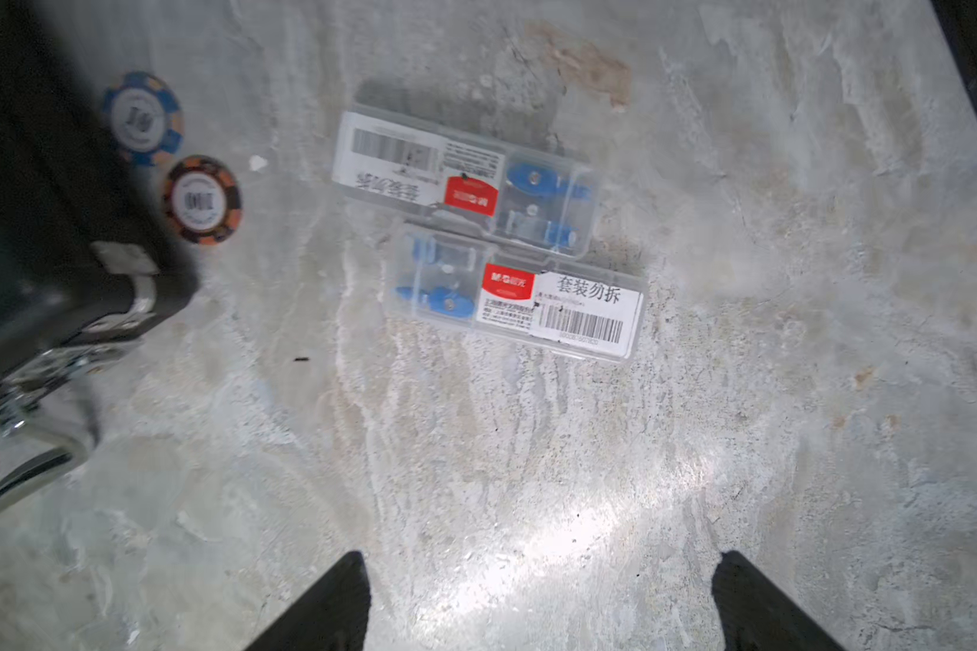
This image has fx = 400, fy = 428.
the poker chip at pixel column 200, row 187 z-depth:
0.202 m
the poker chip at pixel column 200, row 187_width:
0.040 m
